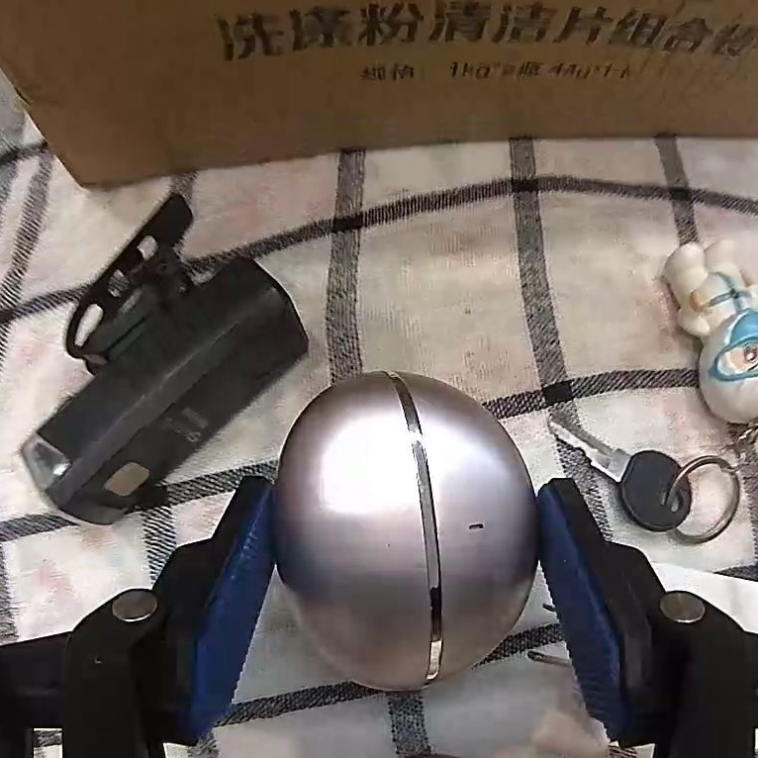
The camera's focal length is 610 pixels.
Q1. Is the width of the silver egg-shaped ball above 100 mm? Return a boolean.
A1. False

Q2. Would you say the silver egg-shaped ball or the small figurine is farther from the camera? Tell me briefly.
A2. The small figurine is the farther one.

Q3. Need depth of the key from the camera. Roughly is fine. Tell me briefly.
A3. Estimated at 144 mm.

